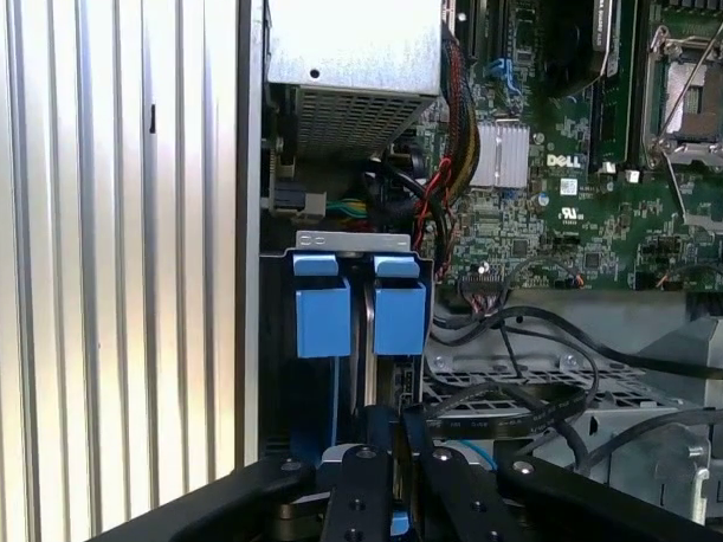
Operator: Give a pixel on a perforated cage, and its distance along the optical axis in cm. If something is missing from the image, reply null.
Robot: x=623, y=384, 31.3 centimetres
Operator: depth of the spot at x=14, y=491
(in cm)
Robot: 30.7 centimetres or so.
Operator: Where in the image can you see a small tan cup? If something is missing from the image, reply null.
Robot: null
